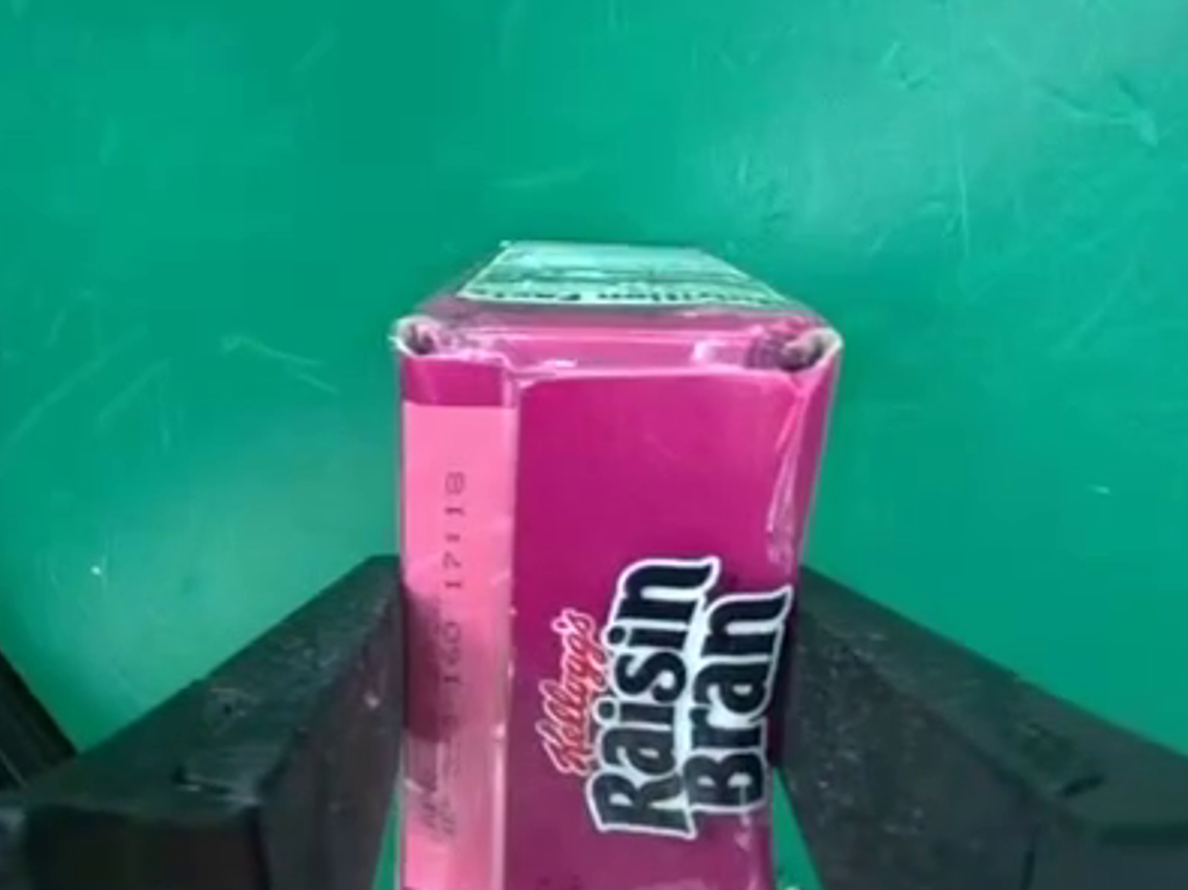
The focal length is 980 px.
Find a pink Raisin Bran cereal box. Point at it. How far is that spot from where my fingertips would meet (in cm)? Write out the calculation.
Where the fingertips would meet: pixel (582, 597), depth: about 11.0 cm
Pink Raisin Bran cereal box: pixel (606, 599), depth: about 9.6 cm
Ahead = object depth - fingertip depth = 9.6 - 11.0 = -1.4 cm
Right of the fingertips: about 0.1 cm
Down from the fingertips: about -0.2 cm
Distance = sqrt(ahead^2 + right^2 + down^2) = sqrt((-1.4)^2 + 0.1^2 + (-0.2)^2) = 1.4 cm
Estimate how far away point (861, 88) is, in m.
0.198
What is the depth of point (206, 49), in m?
0.209
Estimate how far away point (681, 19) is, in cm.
19.8
